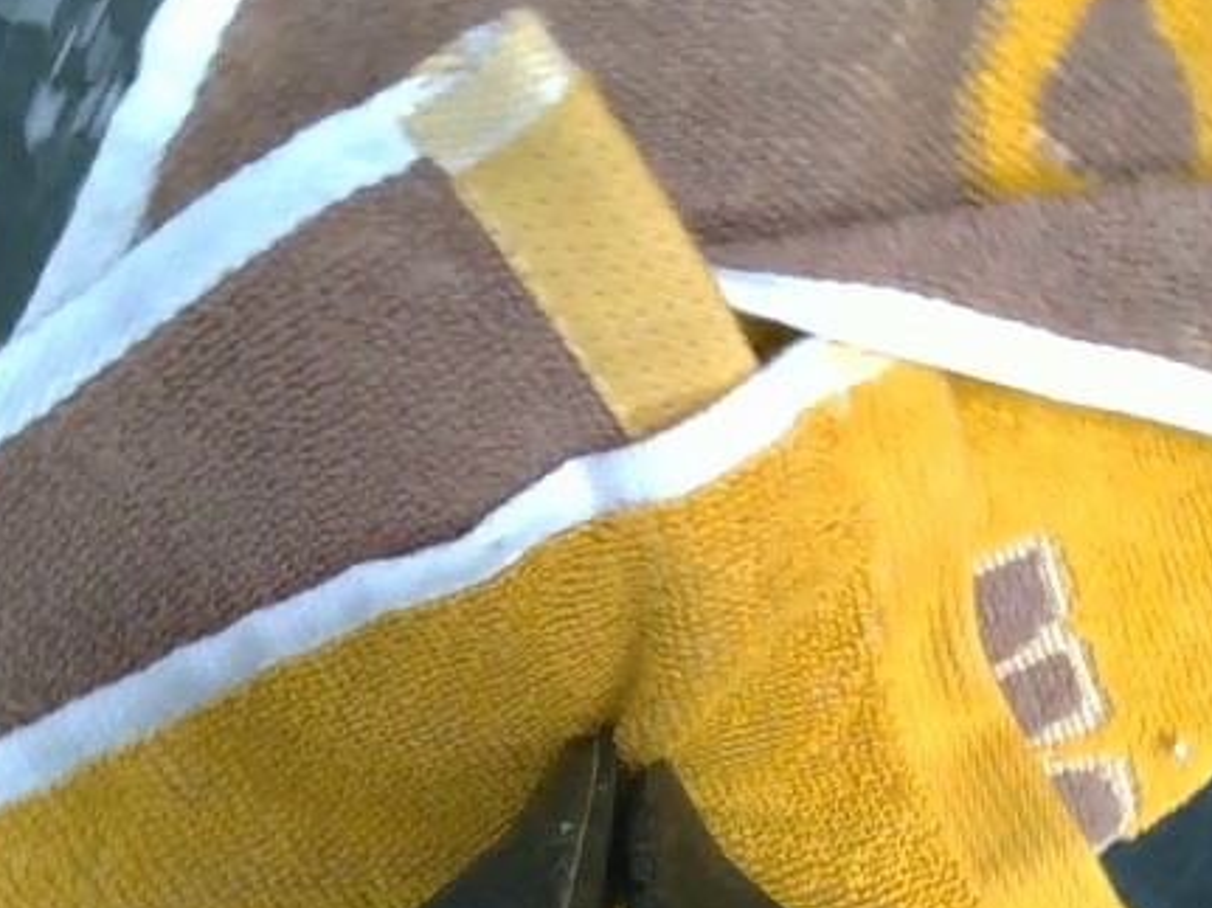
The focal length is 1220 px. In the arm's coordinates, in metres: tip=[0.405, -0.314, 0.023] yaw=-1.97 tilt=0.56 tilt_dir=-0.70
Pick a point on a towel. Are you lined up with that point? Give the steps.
Towel: pixel (845, 358)
Where the gripper would land: (614, 760)
Offset right in the image ~ 0.022 m
Offset up in the image ~ 0.051 m
Image right, in the arm's axes = (cos(yaw), sin(yaw)) = (cos(-1.97), sin(-1.97)) = (-0.389, -0.921)
Image up, in the arm's axes = (-sin(yaw), cos(yaw)) = (0.921, -0.389)
Move = offset right * image right + offset up * image up = 0.022 * (-0.389, -0.921) + 0.051 * (0.921, -0.389) = (0.038, -0.040) m
Goal = tip + move = (0.405, -0.314) + (0.038, -0.040) = (0.443, -0.354) m
Length of the move = sqrt(0.038**2 + (-0.040)**2) = 0.055 m
Lined up (within 0.02 m)? 0.055 >= 0.02, so no
